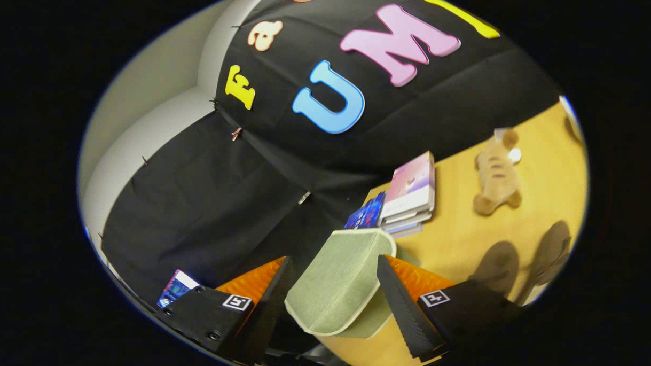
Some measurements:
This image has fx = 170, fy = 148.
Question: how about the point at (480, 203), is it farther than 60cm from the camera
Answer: nope

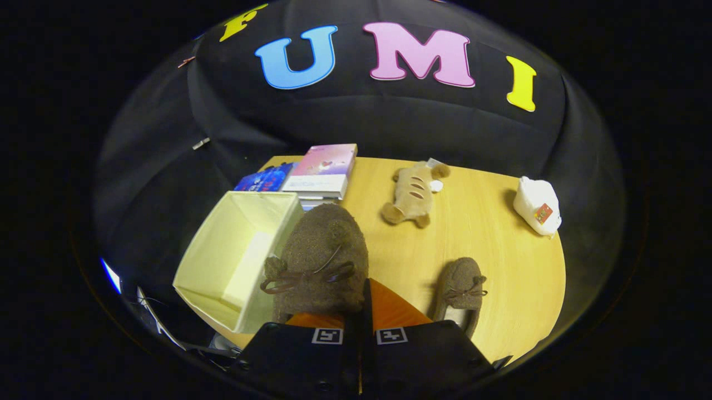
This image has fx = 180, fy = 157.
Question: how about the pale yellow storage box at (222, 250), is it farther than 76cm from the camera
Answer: nope

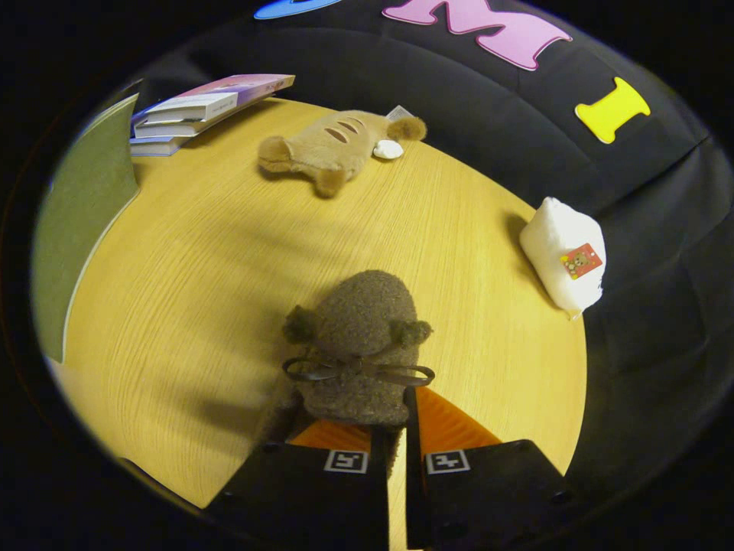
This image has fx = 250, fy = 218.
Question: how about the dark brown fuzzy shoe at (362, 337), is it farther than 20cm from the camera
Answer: nope

